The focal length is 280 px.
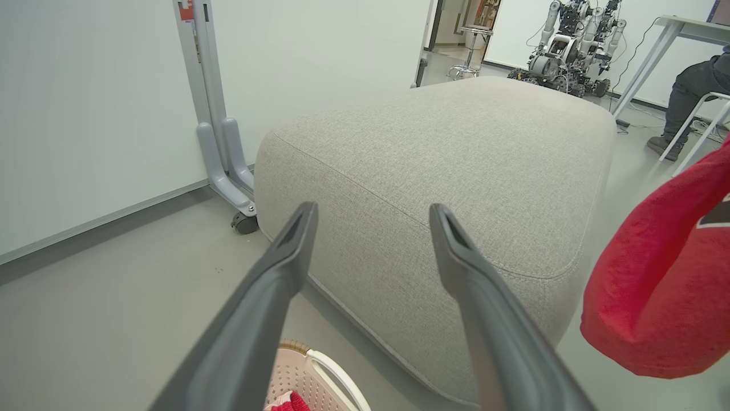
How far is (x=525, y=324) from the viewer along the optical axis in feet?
0.20

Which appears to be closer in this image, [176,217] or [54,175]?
[54,175]

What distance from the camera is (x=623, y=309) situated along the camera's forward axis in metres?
0.26

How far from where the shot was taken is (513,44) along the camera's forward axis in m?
3.48

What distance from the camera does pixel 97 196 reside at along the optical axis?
0.58m

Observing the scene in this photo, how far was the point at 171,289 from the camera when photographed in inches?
22.49

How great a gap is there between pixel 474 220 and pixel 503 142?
0.22 meters

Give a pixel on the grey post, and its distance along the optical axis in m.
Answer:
(199,68), 0.640 m

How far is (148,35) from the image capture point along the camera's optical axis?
1.765 ft

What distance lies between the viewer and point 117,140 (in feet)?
1.87

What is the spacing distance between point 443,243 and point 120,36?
28.19 inches

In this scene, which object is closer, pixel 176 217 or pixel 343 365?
pixel 343 365

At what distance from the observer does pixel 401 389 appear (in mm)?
471

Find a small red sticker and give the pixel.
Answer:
(184,11)

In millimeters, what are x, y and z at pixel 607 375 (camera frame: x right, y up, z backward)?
(463, -343, -501)

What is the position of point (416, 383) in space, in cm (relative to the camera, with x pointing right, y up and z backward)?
(9.0, -32.9, -48.2)

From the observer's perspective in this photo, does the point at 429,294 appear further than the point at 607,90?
No

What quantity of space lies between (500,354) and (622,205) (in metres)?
1.56

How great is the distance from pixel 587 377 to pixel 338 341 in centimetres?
47.0
